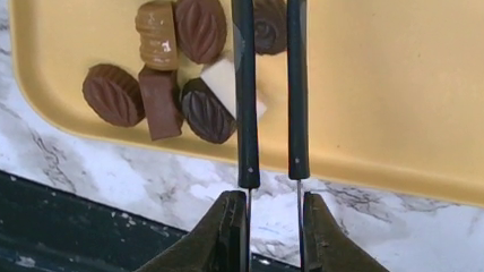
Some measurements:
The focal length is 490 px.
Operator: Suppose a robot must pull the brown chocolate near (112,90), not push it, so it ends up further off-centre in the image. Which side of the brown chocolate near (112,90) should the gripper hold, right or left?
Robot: left
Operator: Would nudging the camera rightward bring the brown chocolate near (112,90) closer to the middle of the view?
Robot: no
